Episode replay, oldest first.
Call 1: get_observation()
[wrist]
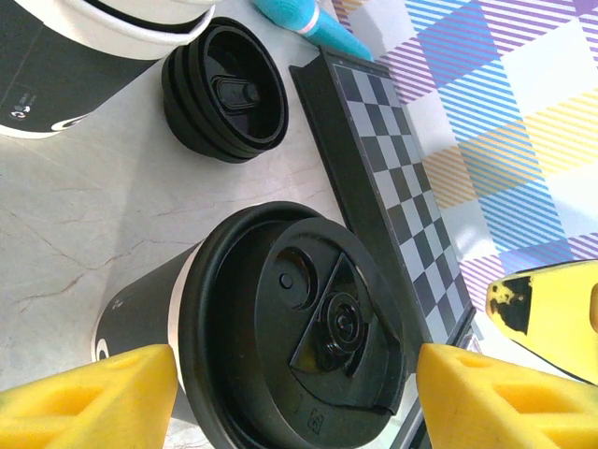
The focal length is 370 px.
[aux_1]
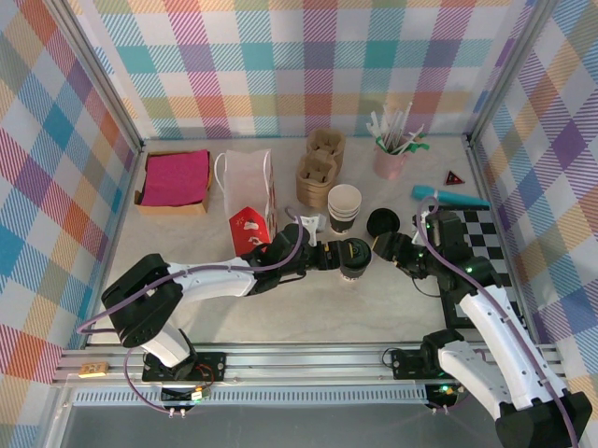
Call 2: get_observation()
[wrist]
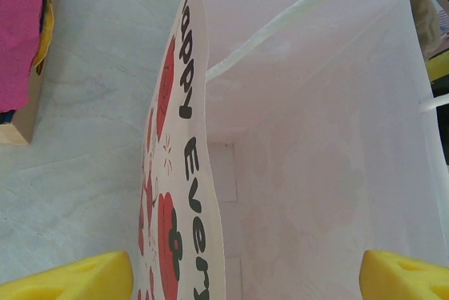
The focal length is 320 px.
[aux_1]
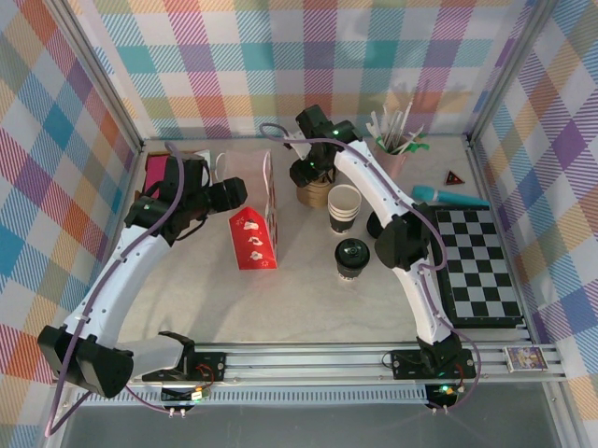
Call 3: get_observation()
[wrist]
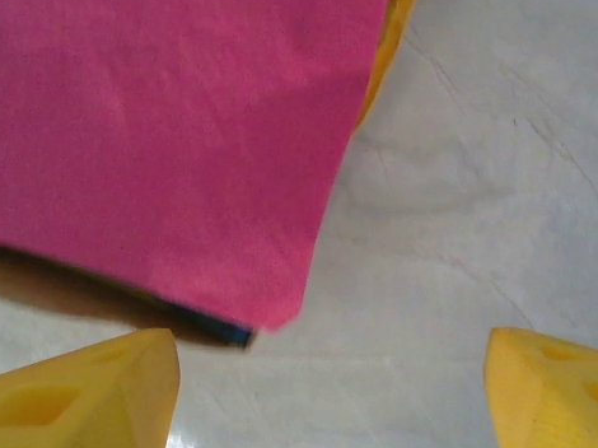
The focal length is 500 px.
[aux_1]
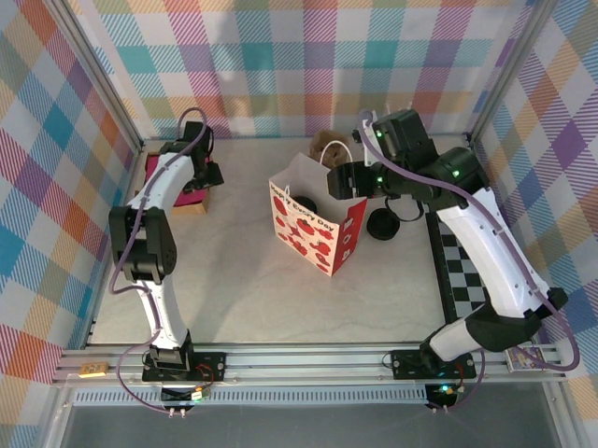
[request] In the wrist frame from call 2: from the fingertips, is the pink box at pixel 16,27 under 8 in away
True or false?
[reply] False.
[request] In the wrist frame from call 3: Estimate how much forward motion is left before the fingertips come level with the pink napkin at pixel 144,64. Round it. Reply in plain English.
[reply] About 3 in along the axis.
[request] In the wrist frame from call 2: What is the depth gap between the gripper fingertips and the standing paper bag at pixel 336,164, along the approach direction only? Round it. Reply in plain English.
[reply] Approx. 4 in.
